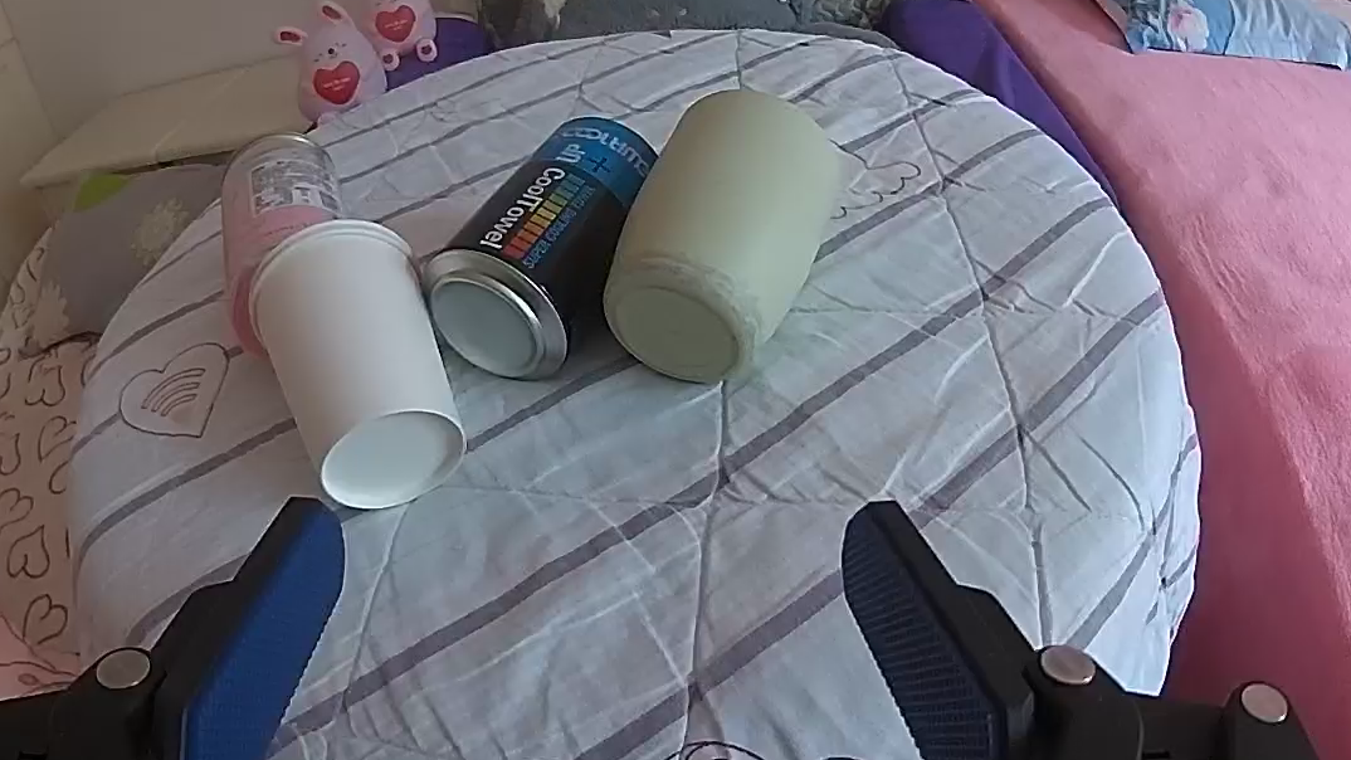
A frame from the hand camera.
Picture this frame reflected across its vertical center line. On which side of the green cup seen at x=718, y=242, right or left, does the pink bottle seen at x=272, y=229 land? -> Right.
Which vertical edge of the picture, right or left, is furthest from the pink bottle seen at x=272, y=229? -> Right.
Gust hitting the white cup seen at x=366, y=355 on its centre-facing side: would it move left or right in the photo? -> Left.
